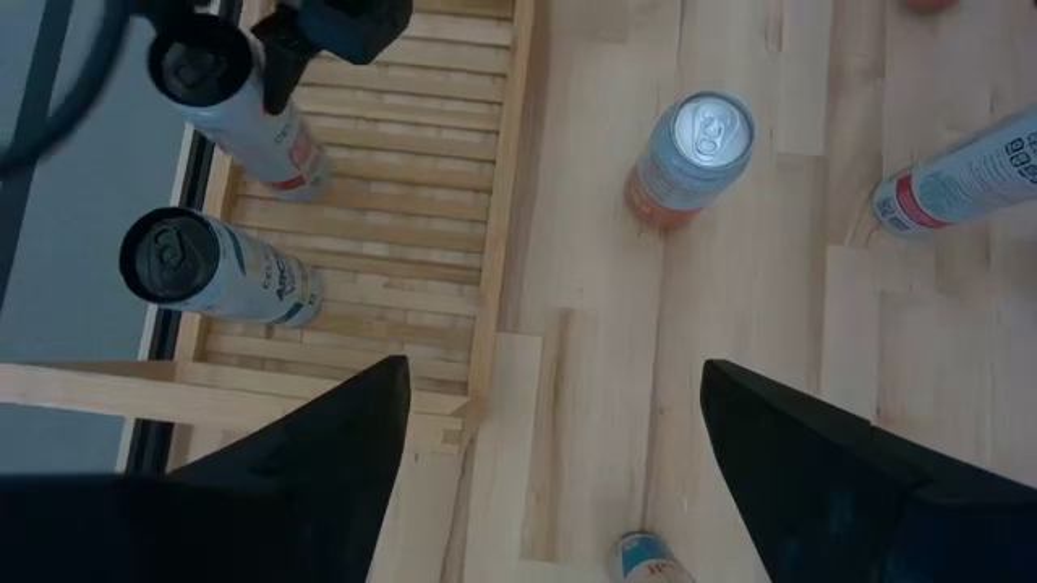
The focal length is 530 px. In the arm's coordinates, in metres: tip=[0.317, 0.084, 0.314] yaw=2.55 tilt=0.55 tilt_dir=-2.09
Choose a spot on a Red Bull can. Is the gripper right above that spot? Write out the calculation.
Red Bull can: pixel (635, 556)
Going straight down, the gripper lands at: (554, 400)
Offset right in the picture ≈ 0.056 m
Offset up in the picture ≈ -0.108 m
Picture right, in the arm's axes = (cos(yaw), sin(yaw)) = (cos(2.55), sin(2.55)) = (-0.830, 0.558)
Picture up, in the arm's axes = (-sin(yaw), cos(yaw)) = (-0.558, -0.830)
Move = offset right · picture right + offset up · picture up = 0.056 · (-0.830, 0.558) + (-0.108) · (-0.558, -0.830) = (0.014, 0.121) m
Goal = tip + move = (0.317, 0.084) + (0.014, 0.121) = (0.331, 0.205) m
Distance to move = √(0.014² + 0.121²) = 0.122 m
Lined up (within 0.02 m)? 0.122 ≥ 0.02, so no
